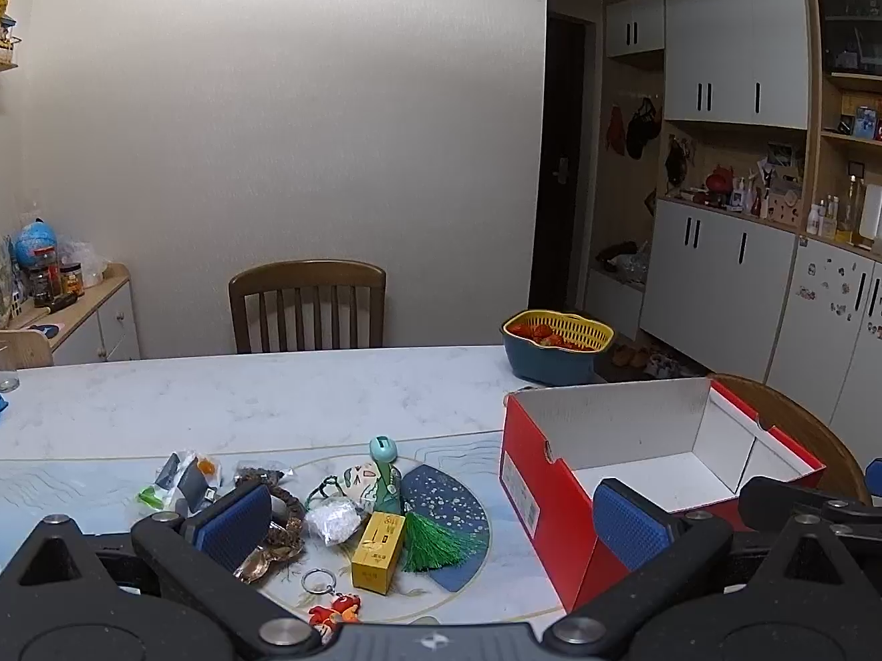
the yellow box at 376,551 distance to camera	399 millimetres
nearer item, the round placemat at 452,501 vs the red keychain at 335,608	the red keychain
